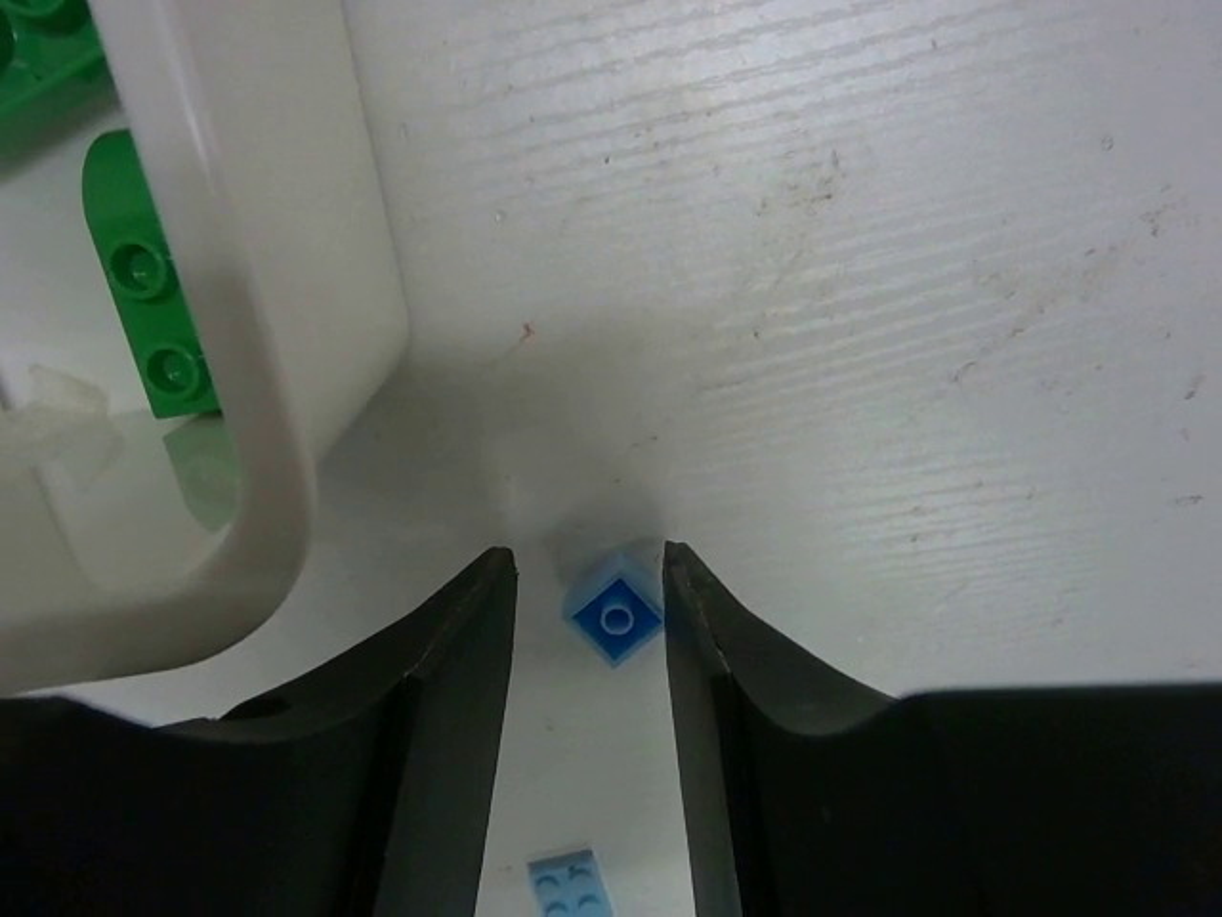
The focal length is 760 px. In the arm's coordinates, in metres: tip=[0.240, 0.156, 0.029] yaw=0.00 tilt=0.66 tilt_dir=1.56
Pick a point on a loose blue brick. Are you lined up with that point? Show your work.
Loose blue brick: pixel (611, 619)
Spot straight below the gripper: (589, 551)
Offset right in the image ≈ 0.004 m
Offset up in the image ≈ -0.013 m
Image right, in the arm's axes = (cos(yaw), sin(yaw)) = (cos(0.00), sin(0.00)) = (1.000, 0.000)
Image up, in the arm's axes = (-sin(yaw), cos(yaw)) = (0.000, 1.000)
Move = offset right × image right + offset up × image up = 0.004 × (1.000, 0.000) + (-0.013) × (0.000, 1.000) = (0.004, -0.013) m
Goal = tip + move = (0.240, 0.156) + (0.004, -0.013) = (0.244, 0.143) m
Length of the move = √(0.004² + (-0.013)²) = 0.014 m
Lined up (within 0.02 m)? 0.014 < 0.02, so yes
